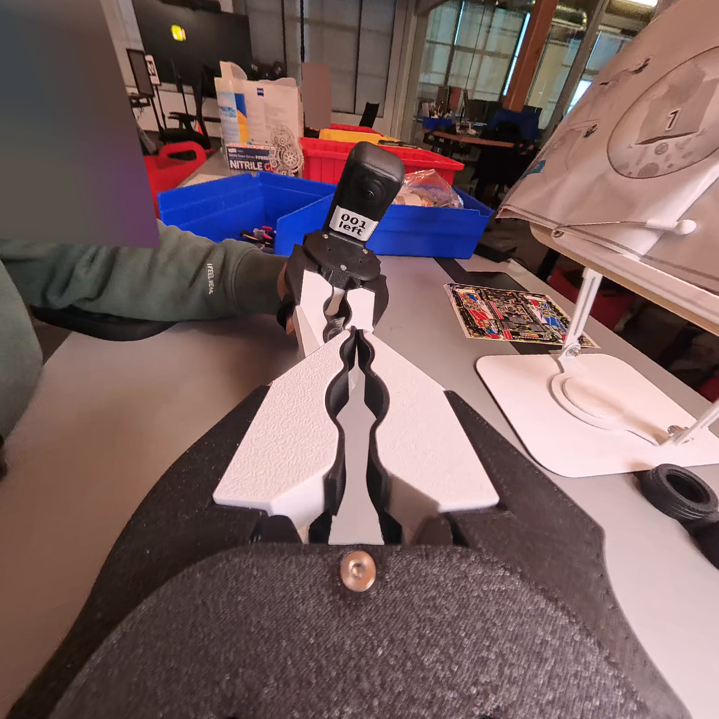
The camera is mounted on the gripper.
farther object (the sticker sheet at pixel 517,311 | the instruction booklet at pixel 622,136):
sticker sheet
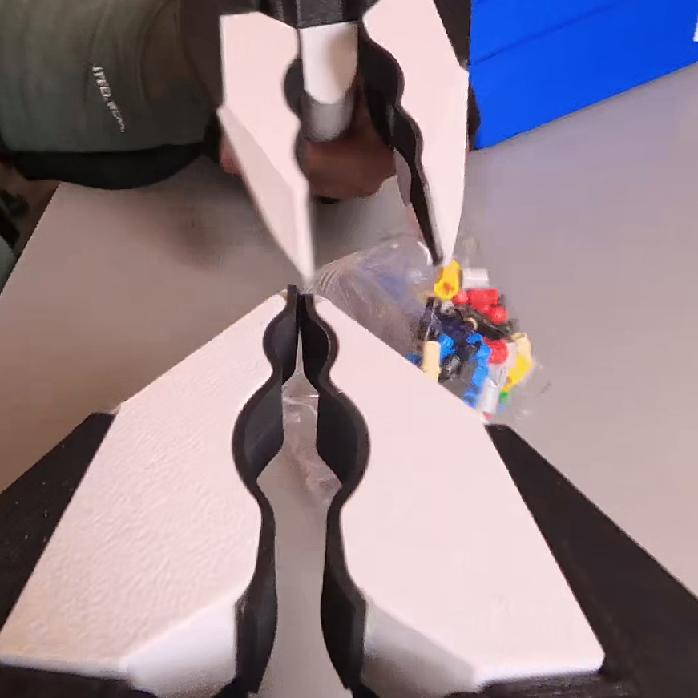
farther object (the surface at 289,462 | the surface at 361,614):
surface at 289,462
